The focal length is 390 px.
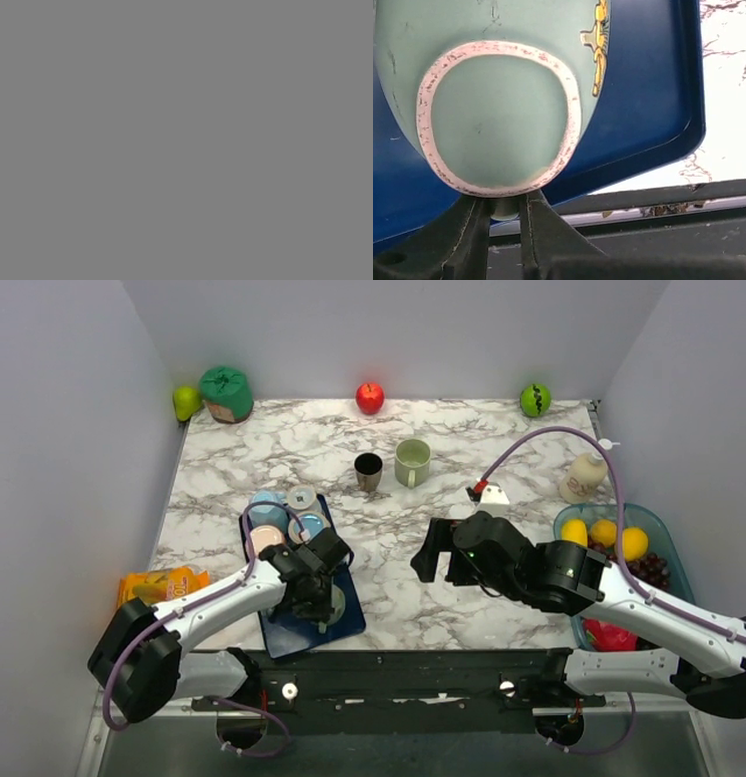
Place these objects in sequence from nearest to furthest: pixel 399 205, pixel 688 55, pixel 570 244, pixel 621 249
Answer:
pixel 570 244, pixel 688 55, pixel 399 205, pixel 621 249

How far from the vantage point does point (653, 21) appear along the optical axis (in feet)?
0.496

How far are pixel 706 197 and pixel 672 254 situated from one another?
47 mm

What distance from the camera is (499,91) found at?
94 mm

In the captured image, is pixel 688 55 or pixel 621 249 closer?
pixel 688 55

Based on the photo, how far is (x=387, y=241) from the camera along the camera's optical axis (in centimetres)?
19.9

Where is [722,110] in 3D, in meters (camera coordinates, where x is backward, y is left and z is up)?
(-0.192, -0.076, 0.014)

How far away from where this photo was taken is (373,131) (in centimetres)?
15.9

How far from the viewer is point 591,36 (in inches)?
4.32

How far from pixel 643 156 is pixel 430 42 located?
0.127 metres

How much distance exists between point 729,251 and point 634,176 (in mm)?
134

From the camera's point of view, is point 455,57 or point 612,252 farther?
point 612,252

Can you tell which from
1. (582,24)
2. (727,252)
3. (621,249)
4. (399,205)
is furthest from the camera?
(727,252)

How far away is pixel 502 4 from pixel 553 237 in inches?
2.16

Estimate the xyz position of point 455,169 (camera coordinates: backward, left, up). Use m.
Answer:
(-0.105, 0.029, -0.008)

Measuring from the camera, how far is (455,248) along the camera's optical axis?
80 mm

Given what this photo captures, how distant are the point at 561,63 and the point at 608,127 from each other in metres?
0.085

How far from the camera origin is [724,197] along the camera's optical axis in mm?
251

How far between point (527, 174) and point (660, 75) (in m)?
0.083

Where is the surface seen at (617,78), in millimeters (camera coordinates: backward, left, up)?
(-164, -23, 26)

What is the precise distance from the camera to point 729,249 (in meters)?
0.276

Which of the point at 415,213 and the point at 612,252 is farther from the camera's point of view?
the point at 612,252

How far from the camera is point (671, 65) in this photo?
16.5cm
